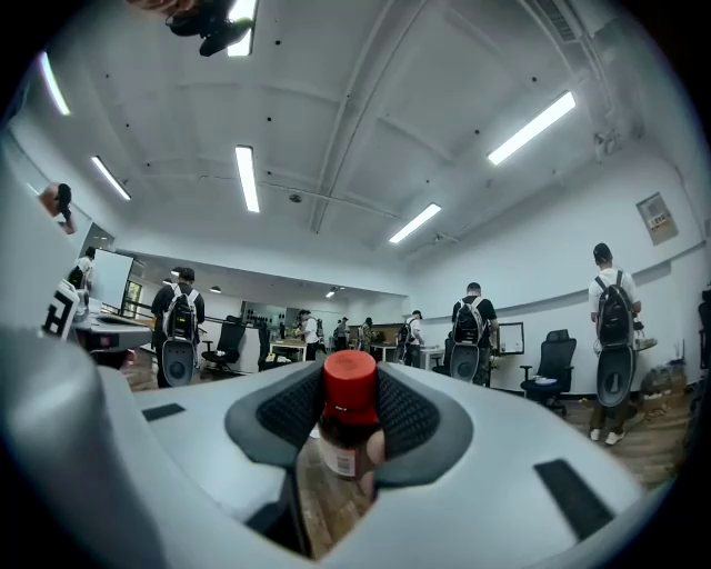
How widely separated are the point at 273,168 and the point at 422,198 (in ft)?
8.662

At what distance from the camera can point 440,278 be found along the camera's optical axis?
371.3 cm

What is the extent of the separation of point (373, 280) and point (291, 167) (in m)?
3.056

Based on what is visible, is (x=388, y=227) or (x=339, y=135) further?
(x=388, y=227)

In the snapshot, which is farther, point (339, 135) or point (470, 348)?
point (339, 135)

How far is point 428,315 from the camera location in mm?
3929

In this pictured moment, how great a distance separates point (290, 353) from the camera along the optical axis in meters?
4.570

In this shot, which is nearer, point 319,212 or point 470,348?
point 470,348

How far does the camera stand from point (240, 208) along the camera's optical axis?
338.7 cm

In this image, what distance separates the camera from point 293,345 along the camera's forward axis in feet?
10.806

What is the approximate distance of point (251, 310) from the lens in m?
5.508

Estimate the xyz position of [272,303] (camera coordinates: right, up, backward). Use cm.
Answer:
(-295.3, -79.5, -572.7)

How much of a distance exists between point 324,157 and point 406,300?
3.990 metres

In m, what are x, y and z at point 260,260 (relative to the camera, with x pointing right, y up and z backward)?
(-2.036, 0.467, -3.370)

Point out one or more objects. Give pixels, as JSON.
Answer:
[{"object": "cap", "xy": [348, 386]}]

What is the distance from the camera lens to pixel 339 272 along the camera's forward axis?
13.018 feet

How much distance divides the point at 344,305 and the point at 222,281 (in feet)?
15.537

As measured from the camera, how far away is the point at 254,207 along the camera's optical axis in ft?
7.453
